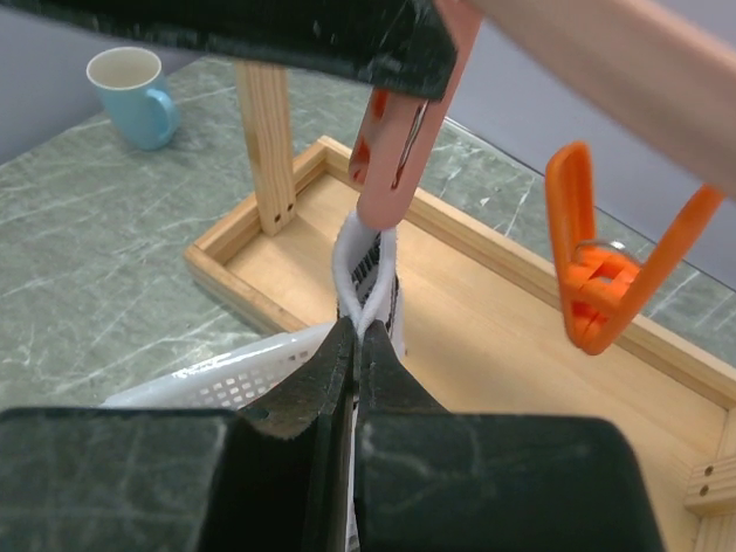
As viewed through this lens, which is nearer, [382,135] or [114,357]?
[382,135]

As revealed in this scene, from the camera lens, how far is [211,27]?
0.09 m

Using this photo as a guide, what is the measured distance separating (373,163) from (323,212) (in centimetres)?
46.3

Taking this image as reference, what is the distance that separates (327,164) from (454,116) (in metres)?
0.24

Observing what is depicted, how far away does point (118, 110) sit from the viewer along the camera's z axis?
0.55m

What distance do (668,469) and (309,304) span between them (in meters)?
0.40

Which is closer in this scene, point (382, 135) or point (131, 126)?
point (382, 135)

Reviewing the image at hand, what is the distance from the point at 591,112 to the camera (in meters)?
0.57

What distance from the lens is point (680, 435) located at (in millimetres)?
458

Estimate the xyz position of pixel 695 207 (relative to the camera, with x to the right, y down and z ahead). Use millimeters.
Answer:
(58, -12, 79)

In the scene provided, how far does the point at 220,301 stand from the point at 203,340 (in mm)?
48

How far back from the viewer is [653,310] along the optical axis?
544 mm

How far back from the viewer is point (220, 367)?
1.176 feet

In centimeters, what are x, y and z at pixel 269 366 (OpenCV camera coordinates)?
(-8.0, 7.3, 37.5)

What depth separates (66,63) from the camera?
0.61 meters

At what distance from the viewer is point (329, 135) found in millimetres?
658

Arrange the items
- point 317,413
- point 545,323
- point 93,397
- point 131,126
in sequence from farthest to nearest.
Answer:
point 131,126
point 545,323
point 93,397
point 317,413

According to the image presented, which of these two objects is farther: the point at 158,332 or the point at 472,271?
the point at 472,271

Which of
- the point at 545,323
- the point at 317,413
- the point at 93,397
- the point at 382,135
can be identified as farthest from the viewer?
the point at 545,323

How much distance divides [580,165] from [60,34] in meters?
0.71

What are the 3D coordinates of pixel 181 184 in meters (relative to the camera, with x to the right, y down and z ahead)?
(-0.237, -0.117, 0.589)

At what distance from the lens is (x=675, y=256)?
0.09 metres

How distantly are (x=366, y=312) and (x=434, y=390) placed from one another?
346mm
